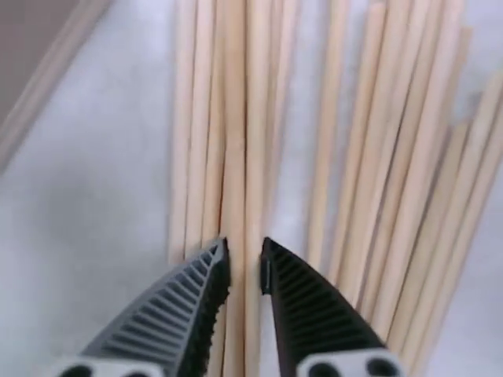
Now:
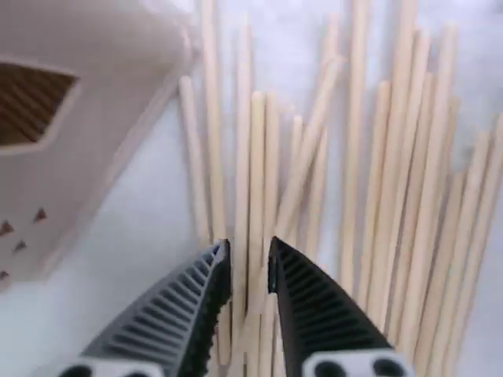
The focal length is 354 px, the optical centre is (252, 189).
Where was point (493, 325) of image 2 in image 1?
[480, 314]
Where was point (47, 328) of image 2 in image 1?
out of view
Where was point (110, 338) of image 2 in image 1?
on the gripper
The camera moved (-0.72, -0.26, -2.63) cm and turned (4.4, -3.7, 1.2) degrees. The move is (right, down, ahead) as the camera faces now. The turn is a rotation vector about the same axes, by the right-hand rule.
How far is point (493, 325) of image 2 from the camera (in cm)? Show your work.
Same point in image 1: (480, 314)
Lens distortion: small
Corrected for the turn = (480, 314) rotated by (-4.4, 3.7, -1.2) degrees = (525, 347)
Shift in x = 525 - 493 = 32 px
Pixels from centre = 525 - 252 = 273 px
Depth = (focal length × move right - pixels from centre × move ahead) / shift = (354 × (-0.72) - 273 × (-2.63)) / 32 = (-254.88 - (-717.99)) / 32 = 463.11 / 32 = 14.5 cm
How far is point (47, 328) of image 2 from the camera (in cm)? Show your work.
Same point in image 1: out of view, so can't triangulate
Estimated depth ≈ 18.6 cm
